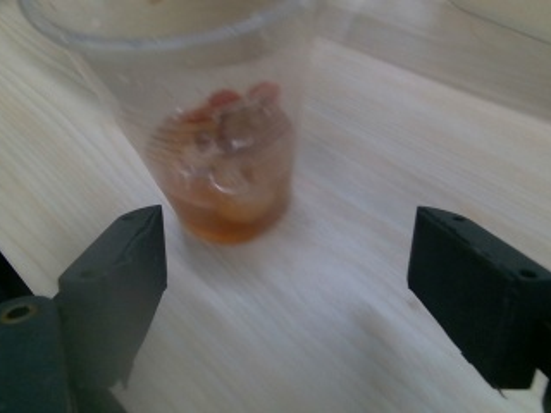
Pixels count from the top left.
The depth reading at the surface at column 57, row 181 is 0.17 m.
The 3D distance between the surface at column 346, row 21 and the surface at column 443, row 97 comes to 0.08 m.
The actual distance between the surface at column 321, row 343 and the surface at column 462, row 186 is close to 0.09 m.
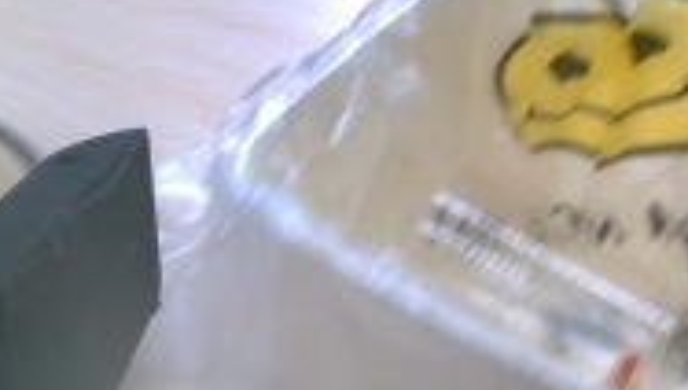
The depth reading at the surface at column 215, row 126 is 0.45 m.
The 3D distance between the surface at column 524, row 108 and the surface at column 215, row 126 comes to 0.20 m.
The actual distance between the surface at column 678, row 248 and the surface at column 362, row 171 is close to 0.13 m.
